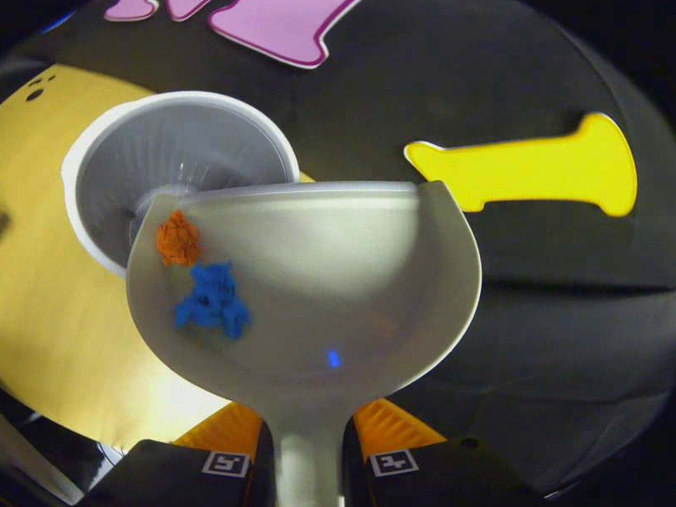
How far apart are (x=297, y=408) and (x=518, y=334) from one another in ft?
1.928

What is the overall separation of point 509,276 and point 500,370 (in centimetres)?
25.3

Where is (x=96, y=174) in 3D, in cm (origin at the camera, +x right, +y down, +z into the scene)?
(-22.5, -9.3, 16.7)

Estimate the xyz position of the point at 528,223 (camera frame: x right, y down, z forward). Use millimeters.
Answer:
(283, -55, 322)

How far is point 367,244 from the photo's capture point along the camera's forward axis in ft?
0.611

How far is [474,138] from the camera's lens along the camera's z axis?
24.2 cm

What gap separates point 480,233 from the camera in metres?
0.411

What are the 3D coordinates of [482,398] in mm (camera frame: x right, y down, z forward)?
(373, 392, 502)

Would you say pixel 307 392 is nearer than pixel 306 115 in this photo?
Yes

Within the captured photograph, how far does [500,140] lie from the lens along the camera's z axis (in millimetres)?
222

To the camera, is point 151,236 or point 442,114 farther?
point 442,114

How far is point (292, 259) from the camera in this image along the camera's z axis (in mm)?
182

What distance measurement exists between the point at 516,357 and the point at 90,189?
2.614 feet

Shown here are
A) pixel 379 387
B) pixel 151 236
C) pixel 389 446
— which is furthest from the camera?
pixel 151 236

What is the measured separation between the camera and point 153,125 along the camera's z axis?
0.207 metres

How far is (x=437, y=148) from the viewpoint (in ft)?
0.925

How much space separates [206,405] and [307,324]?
1.299ft

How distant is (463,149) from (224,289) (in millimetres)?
291

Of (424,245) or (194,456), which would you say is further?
(424,245)

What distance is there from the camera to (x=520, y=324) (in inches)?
19.03

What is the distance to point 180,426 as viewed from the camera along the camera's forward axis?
1.081ft

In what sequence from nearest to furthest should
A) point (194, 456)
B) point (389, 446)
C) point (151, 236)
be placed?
1. point (194, 456)
2. point (389, 446)
3. point (151, 236)

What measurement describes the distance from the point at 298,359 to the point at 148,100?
0.987 feet
